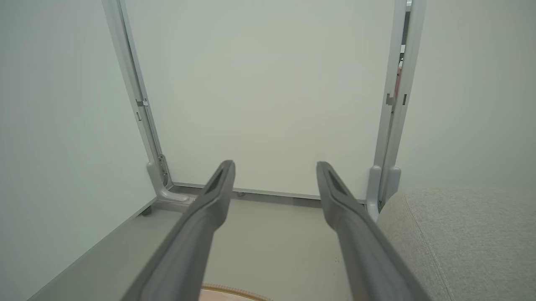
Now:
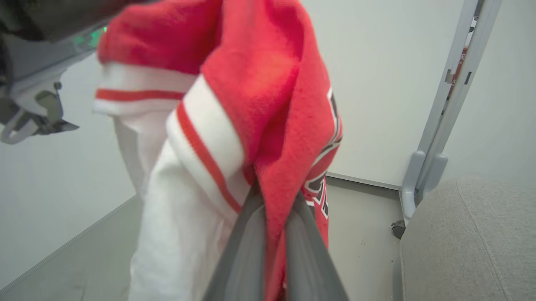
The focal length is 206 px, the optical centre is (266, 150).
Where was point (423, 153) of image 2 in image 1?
[379, 167]
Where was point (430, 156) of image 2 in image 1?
[386, 170]
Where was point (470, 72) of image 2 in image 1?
[405, 94]
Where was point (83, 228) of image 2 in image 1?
[42, 285]
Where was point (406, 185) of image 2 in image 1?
[369, 198]
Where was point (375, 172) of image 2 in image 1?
hidden
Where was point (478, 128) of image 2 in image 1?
[420, 141]
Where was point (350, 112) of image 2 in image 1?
[310, 136]
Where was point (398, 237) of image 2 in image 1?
hidden
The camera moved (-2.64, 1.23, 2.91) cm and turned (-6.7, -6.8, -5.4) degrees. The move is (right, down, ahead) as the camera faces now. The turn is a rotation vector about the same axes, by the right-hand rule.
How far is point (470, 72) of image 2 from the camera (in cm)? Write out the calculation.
In image 1: (405, 94)
Lens distortion: too large to triangulate
Depth by eye ≈ 54.5 cm
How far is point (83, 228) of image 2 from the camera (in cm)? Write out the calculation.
In image 1: (42, 285)
Lens distortion: too large to triangulate
Depth by eye ≈ 61.2 cm
